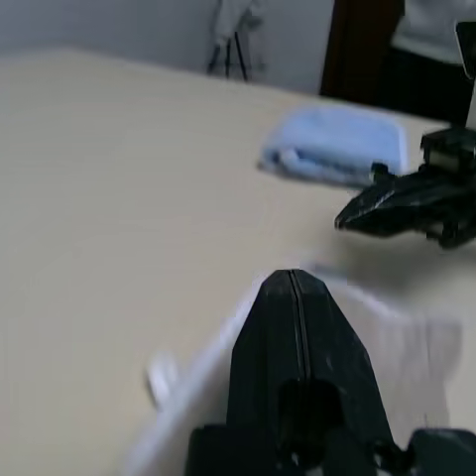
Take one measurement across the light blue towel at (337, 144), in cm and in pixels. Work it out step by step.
Actual size ~ 14.0 cm
Endpoints: (270, 134), (405, 155)
Apparent size = sqrt((405 - 270)**2 + (155 - 134)**2) = 137 px
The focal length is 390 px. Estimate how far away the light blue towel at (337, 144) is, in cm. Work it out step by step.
Depth = focal length * actual size / apparent size = 390 * 14.0 / 137 = 39.9 cm
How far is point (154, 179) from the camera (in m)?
0.388
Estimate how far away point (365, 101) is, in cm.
112.0
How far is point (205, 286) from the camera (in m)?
0.271
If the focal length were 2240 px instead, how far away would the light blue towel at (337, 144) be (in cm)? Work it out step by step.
Depth = focal length * actual size / apparent size = 2240 * 14.0 / 137 = 228.9 cm
